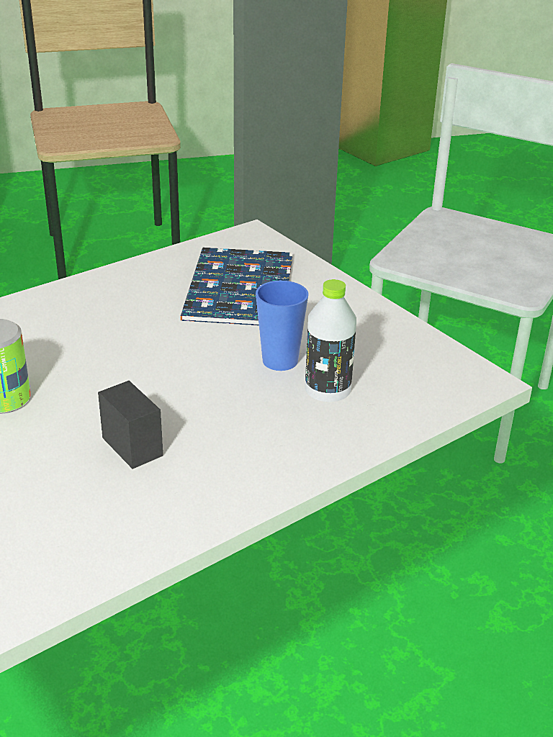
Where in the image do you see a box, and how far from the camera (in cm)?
(131, 424), 117.9 cm

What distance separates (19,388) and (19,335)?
0.07 meters

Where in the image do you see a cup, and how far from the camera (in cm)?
(281,322), 135.0 cm

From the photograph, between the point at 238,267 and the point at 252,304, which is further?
the point at 238,267

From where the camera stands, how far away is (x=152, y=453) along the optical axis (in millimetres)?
1224

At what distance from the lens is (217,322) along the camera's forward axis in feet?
4.96

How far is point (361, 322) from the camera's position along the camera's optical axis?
1.52 meters

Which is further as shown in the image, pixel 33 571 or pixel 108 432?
pixel 108 432

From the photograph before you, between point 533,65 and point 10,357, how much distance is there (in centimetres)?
364.3

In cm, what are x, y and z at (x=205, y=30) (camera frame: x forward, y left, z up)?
(383.9, 28.1, 133.9)

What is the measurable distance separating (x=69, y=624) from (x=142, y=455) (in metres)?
0.26

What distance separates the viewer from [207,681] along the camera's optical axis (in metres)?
1.90

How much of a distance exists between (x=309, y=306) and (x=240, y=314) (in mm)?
121

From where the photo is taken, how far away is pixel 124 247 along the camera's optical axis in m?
3.42

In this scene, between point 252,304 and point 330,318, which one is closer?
point 330,318

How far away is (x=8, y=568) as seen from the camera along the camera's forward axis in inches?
42.22

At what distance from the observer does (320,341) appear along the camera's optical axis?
4.245ft

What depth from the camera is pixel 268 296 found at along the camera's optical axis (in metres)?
1.40

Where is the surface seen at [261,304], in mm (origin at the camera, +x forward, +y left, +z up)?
(1347, 21, 89)
